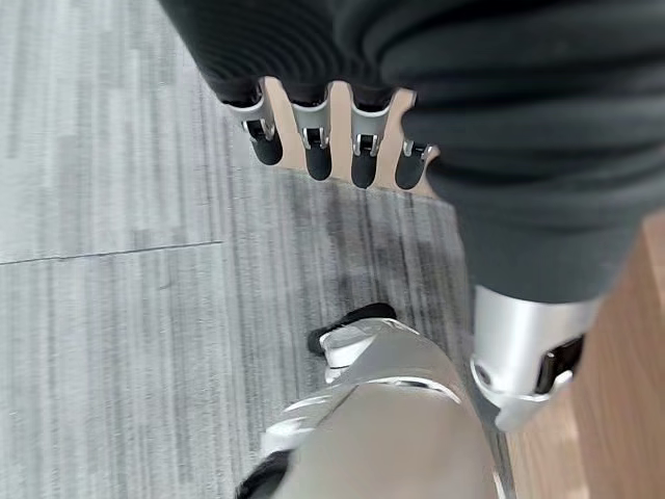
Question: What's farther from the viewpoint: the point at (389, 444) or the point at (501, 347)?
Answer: The point at (389, 444)

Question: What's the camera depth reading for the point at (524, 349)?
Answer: 7.8 cm

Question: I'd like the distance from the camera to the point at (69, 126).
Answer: 68.8 cm

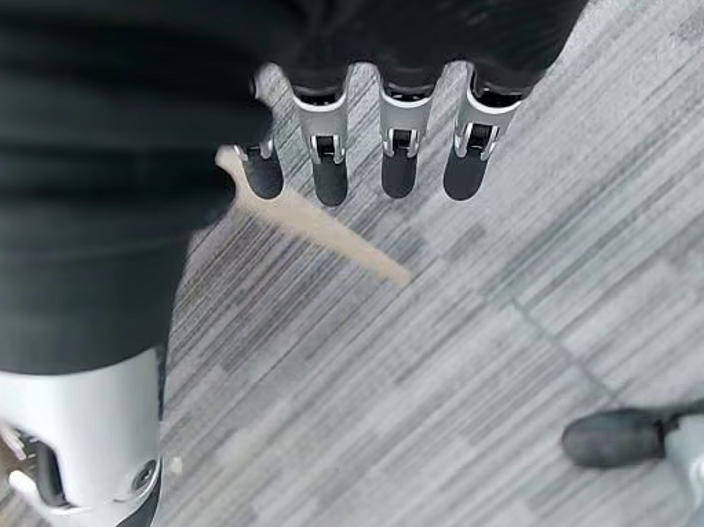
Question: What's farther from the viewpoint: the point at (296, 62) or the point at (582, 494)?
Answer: The point at (582, 494)

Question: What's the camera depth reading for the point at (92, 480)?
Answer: 7.1 cm

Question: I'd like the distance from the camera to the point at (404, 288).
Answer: 64.9 cm

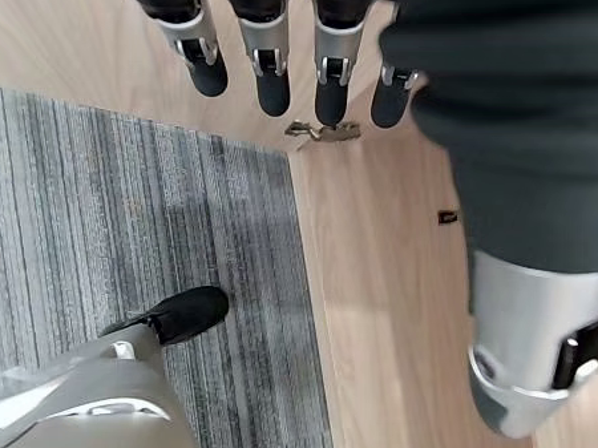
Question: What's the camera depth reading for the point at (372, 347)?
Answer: 65.6 cm

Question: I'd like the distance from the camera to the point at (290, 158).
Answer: 70.0 cm

